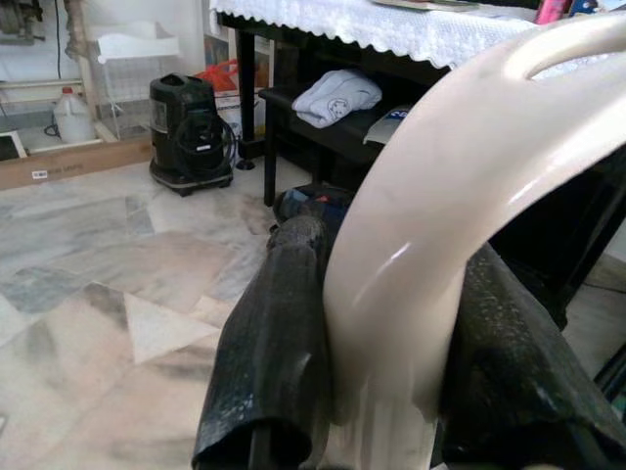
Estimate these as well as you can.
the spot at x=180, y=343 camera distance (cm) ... 99.0
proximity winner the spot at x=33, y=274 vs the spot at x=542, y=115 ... spot at x=542, y=115
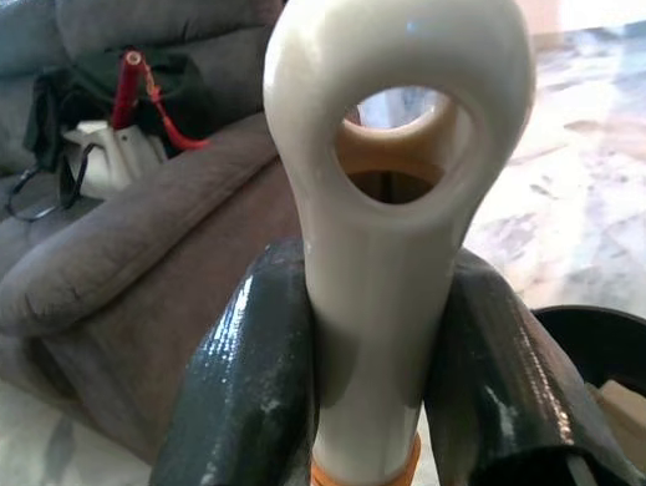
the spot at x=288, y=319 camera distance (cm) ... 6.6
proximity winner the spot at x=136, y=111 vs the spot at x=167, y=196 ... spot at x=167, y=196
